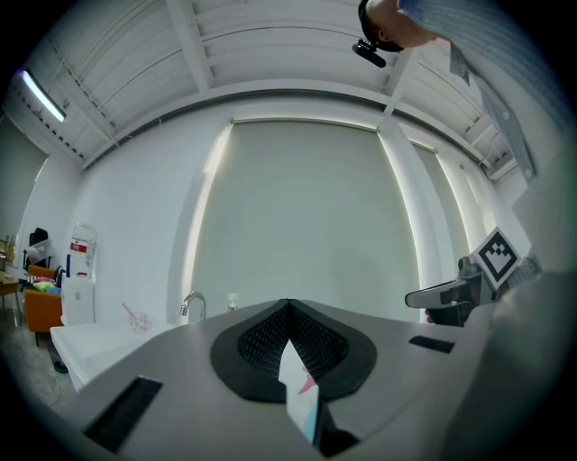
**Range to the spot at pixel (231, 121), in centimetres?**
111.6 cm

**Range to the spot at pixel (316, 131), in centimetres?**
111.5 cm

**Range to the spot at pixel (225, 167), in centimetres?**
95.7 cm

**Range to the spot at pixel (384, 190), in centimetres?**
93.2 cm

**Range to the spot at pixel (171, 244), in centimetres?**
60.8 cm

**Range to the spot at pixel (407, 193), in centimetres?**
89.5 cm

